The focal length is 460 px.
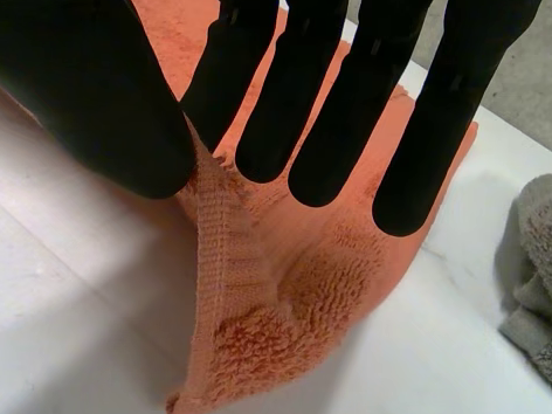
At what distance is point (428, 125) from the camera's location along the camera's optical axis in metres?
0.120

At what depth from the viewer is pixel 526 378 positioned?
20.4 cm

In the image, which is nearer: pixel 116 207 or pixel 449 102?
pixel 449 102

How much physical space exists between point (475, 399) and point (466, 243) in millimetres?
105

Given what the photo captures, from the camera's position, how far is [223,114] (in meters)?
0.131

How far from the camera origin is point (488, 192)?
33.9 cm

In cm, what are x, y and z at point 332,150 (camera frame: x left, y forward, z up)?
(-1.6, 13.0, 1.6)

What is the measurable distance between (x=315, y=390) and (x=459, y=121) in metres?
0.096

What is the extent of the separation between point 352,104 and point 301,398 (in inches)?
3.69

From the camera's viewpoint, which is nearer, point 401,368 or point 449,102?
point 449,102

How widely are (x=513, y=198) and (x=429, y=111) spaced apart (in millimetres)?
265

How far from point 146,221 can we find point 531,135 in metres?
0.534

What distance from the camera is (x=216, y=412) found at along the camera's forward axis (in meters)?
0.133

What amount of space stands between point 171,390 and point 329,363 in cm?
5.9

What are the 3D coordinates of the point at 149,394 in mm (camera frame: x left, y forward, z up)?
(36, 129, -54)

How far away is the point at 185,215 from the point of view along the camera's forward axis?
174 mm

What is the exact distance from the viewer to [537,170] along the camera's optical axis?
43.2 centimetres

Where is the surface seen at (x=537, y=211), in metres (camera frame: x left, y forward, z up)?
(-0.140, 0.251, -0.002)

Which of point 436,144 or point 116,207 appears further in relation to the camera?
point 116,207

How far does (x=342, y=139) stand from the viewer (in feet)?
0.424

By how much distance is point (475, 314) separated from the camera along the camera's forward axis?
222 mm
